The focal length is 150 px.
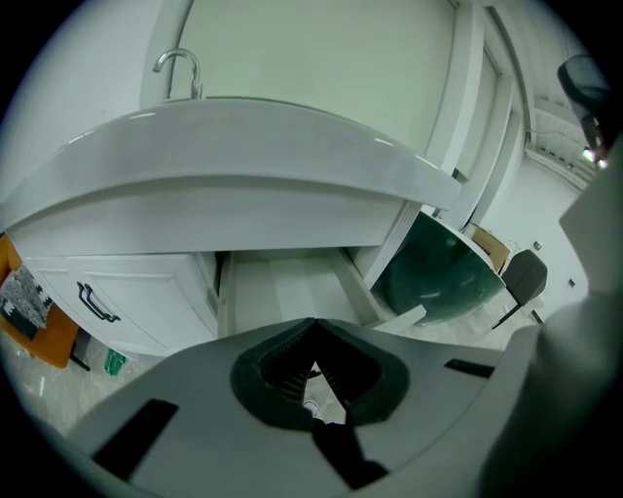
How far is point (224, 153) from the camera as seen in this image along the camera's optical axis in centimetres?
7.7

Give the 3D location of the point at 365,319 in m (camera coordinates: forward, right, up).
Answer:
(0.272, 0.109, -0.149)

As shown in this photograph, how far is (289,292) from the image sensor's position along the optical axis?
30.5 cm

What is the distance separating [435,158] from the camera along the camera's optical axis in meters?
0.79

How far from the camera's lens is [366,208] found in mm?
185

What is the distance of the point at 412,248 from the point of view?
1.884 feet

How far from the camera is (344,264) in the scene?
336 millimetres

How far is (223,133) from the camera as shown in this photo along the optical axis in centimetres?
6.8

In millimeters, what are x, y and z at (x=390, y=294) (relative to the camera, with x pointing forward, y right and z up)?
(879, 520, -317)

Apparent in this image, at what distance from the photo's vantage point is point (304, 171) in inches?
3.99

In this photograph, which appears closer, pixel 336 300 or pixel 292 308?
pixel 292 308

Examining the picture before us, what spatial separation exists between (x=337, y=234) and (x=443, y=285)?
61.3cm

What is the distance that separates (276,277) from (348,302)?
17.1 centimetres

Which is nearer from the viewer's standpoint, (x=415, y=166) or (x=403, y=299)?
(x=415, y=166)

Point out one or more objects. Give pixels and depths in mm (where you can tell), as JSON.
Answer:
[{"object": "white cabinet door", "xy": [136, 291]}, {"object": "drawer", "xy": [282, 287], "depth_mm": 310}, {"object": "black handle", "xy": [92, 304]}, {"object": "curved white countertop", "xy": [244, 165], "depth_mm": 86}]

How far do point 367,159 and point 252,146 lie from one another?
0.09m

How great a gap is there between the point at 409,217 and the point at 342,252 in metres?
0.17

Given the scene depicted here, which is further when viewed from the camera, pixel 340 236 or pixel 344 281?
pixel 344 281
